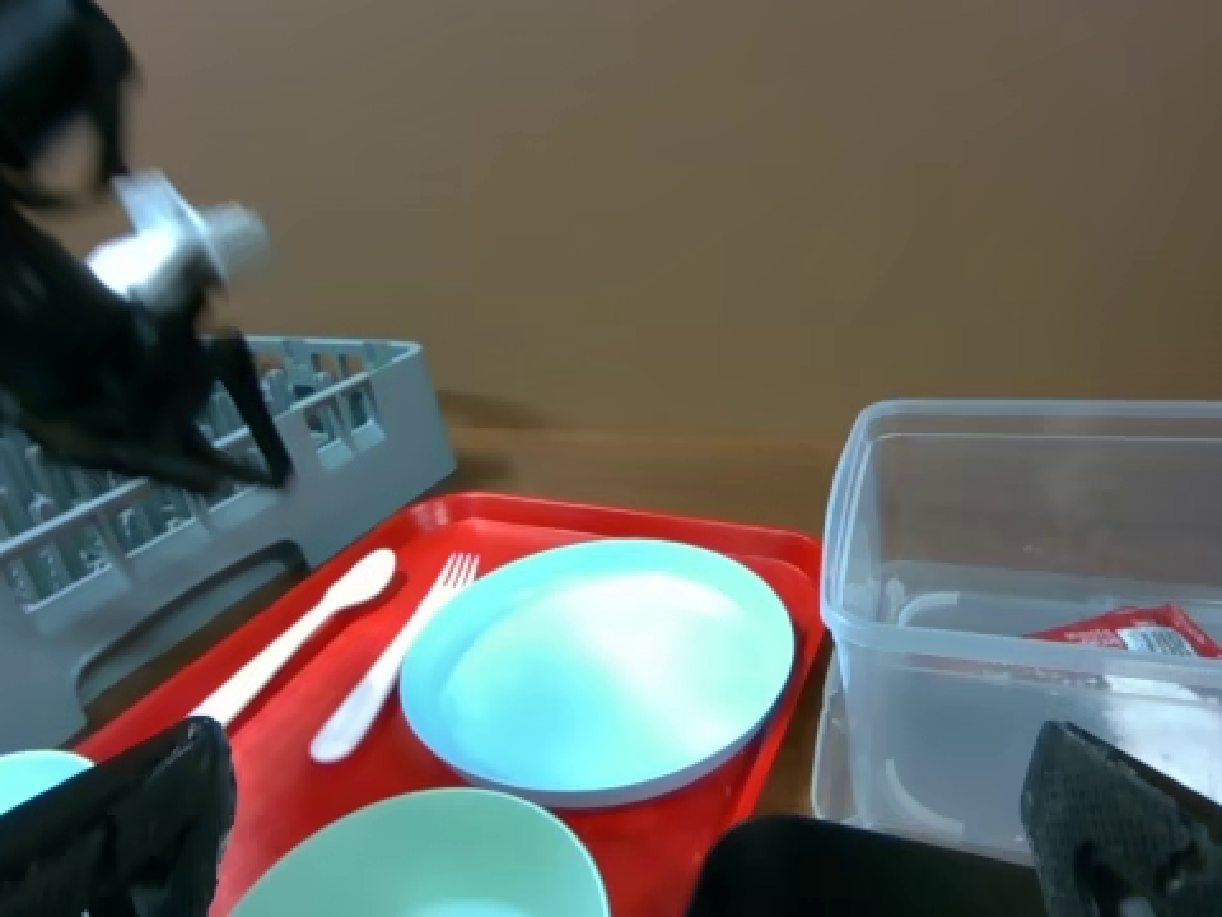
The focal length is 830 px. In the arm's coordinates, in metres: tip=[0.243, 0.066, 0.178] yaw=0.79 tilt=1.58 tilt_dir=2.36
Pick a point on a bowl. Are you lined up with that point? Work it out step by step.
Bowl: pixel (464, 852)
Going straight down, the gripper lands: below the picture
Gap right in the picture ~ -0.074 m
Gap up in the picture ~ 0.125 m
Picture right, in the arm's axes = (cos(yaw), sin(yaw)) = (cos(0.79), sin(0.79)) = (0.704, 0.710)
Picture up, in the arm's axes = (-sin(yaw), cos(yaw)) = (-0.710, 0.704)
Move = gap right * picture right + gap up * picture up = -0.074 * (0.704, 0.710) + 0.125 * (-0.710, 0.704) = (-0.141, 0.035) m
Target = tip + move = (0.243, 0.066) + (-0.141, 0.035) = (0.102, 0.101) m
Length of the move = sqrt((-0.141)**2 + 0.035**2) = 0.145 m
Lined up (within 0.02 m)? 0.145 >= 0.02, so no
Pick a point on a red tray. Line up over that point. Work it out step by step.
Red tray: pixel (650, 839)
Going straight down, the gripper lands: below the picture
Gap right in the picture ~ -0.014 m
Gap up in the picture ~ 0.149 m
Picture right, in the arm's axes = (cos(yaw), sin(yaw)) = (cos(0.79), sin(0.79)) = (0.704, 0.710)
Picture up, in the arm's axes = (-sin(yaw), cos(yaw)) = (-0.710, 0.704)
Move = gap right * picture right + gap up * picture up = -0.014 * (0.704, 0.710) + 0.149 * (-0.710, 0.704) = (-0.116, 0.095) m
Target = tip + move = (0.243, 0.066) + (-0.116, 0.095) = (0.127, 0.161) m
Length of the move = sqrt((-0.116)**2 + 0.095**2) = 0.150 m
Lined up before the move (within 0.02 m)? 0.150 >= 0.02, so no
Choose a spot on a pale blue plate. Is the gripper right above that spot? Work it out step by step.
Pale blue plate: pixel (594, 678)
Going straight down, the gripper lands: below the picture
Gap right in the picture ~ -0.039 m
Gap up in the picture ~ 0.240 m
Picture right, in the arm's axes = (cos(yaw), sin(yaw)) = (cos(0.79), sin(0.79)) = (0.704, 0.710)
Picture up, in the arm's axes = (-sin(yaw), cos(yaw)) = (-0.710, 0.704)
Move = gap right * picture right + gap up * picture up = -0.039 * (0.704, 0.710) + 0.240 * (-0.710, 0.704) = (-0.198, 0.141) m
Target = tip + move = (0.243, 0.066) + (-0.198, 0.141) = (0.045, 0.207) m
Length of the move = sqrt((-0.198)**2 + 0.141**2) = 0.243 m
Lined up (within 0.02 m)? 0.243 >= 0.02, so no
